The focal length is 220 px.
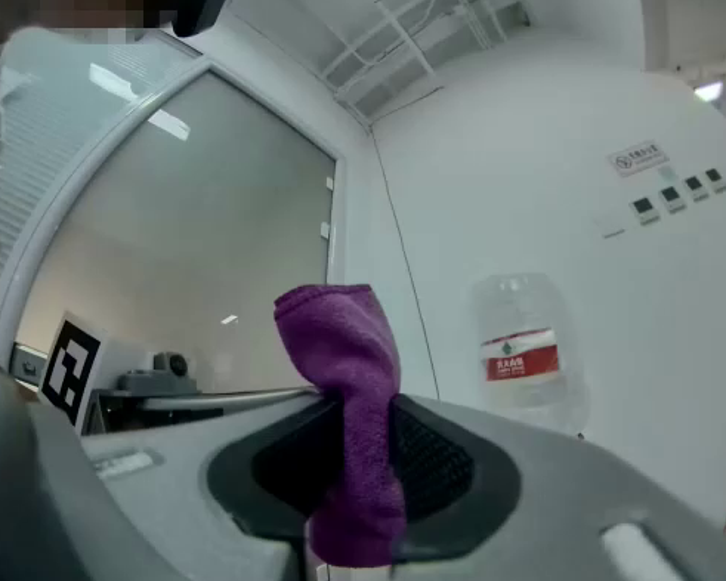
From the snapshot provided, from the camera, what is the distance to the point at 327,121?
1.31 metres

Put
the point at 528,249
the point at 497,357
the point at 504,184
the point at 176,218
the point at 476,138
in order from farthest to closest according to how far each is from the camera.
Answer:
the point at 476,138
the point at 504,184
the point at 528,249
the point at 176,218
the point at 497,357

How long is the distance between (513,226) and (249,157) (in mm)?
1137

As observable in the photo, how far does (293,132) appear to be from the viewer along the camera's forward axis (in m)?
1.07

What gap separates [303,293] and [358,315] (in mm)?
28

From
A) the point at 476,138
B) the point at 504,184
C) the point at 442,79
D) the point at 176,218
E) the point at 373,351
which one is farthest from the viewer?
the point at 442,79

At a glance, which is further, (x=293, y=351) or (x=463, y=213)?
(x=463, y=213)

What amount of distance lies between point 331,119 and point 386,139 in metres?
0.44

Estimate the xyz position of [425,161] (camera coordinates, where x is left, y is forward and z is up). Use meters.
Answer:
(-0.357, 1.142, 0.743)

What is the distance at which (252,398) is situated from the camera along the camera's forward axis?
10.9 centimetres

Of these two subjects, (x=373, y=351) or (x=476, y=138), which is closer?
(x=373, y=351)

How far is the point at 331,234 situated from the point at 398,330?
0.54m

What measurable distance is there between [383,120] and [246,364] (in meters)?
2.01

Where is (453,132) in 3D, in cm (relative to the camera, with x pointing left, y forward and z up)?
(-52.5, 106.8, 92.3)

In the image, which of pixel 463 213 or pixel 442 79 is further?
pixel 442 79

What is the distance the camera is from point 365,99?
1.70 m

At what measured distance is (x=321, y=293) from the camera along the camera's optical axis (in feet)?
0.33

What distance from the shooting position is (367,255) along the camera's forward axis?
1.14m

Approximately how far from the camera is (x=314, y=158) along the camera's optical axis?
1.13 meters

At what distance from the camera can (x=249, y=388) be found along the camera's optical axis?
1.987 ft

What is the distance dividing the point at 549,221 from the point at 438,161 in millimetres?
686

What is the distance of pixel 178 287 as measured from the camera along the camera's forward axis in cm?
54.1

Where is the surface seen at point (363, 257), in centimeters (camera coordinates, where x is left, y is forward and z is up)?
(0.0, 111.5, 16.5)
